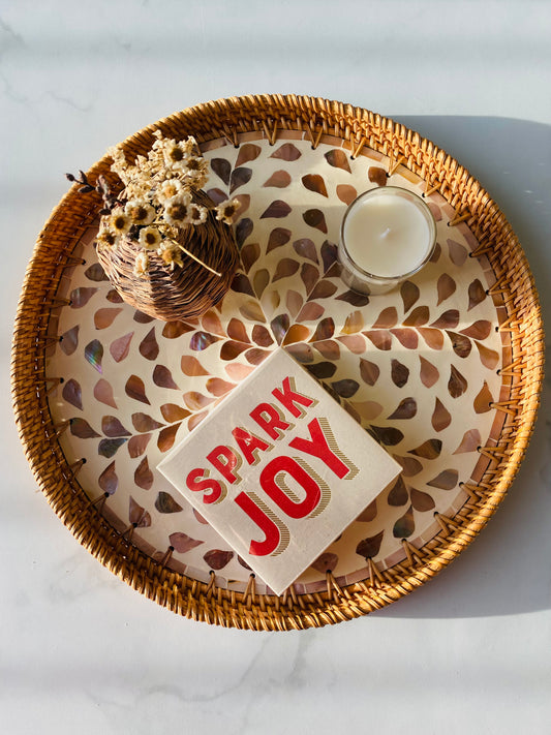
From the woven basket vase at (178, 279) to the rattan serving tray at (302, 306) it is 13.1 centimeters.
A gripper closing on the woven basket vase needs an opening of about 8.3 centimeters.
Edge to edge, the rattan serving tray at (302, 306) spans 39.9 centimeters.
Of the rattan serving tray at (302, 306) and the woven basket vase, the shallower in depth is the woven basket vase.
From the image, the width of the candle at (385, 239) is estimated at 6.8 centimeters.
